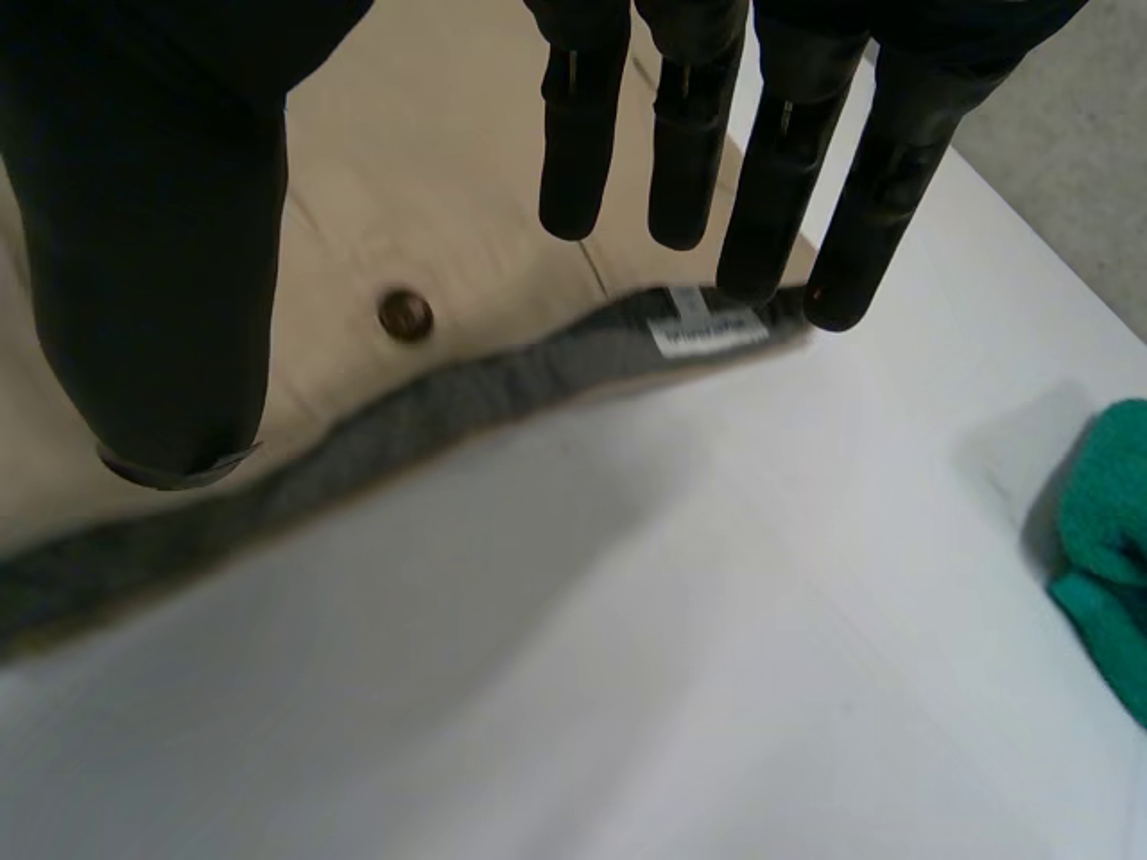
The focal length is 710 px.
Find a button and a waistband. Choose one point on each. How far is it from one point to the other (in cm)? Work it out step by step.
Button: pixel (404, 316), depth ≈ 24.0 cm
Waistband: pixel (538, 366), depth ≈ 25.6 cm
Offset in the image plane ≈ 4.8 cm
Depth offset = 25.6 - 24.0 = 1.6 cm
Total distance = sqrt(offset in the image plane^2 + depth offset^2) = sqrt(4.8^2 + 1.6^2) = 5.1 cm
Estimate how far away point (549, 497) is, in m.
0.231
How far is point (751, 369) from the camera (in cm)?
31.5
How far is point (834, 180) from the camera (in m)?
0.463
